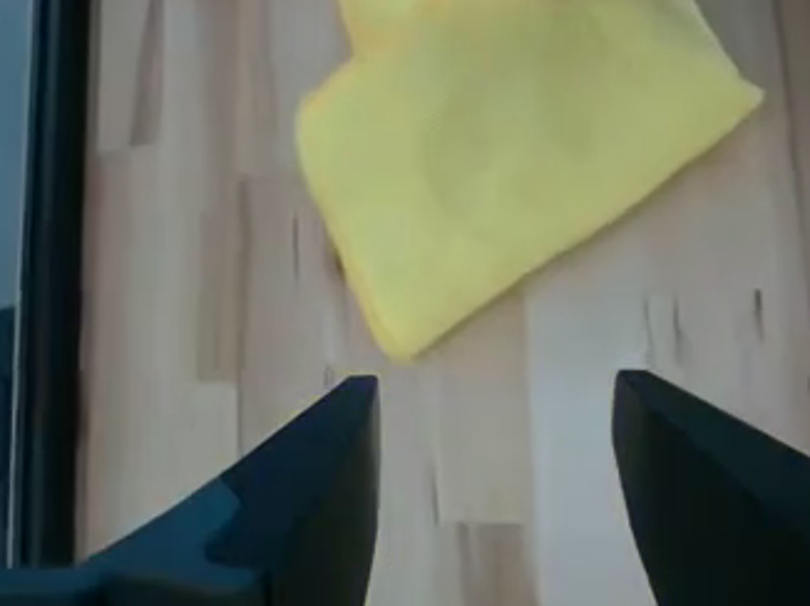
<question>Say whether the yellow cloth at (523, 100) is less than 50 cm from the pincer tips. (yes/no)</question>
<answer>yes</answer>
